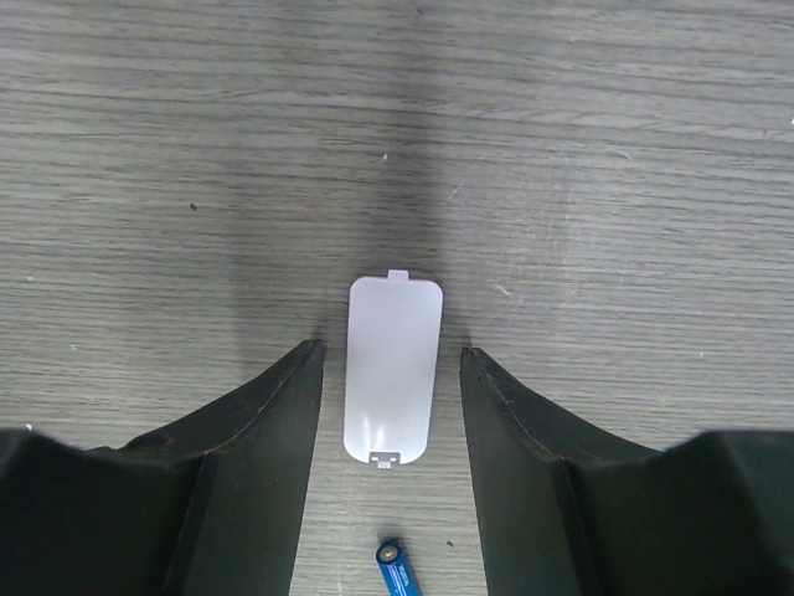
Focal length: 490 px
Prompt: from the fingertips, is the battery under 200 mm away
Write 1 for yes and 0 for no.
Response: 1

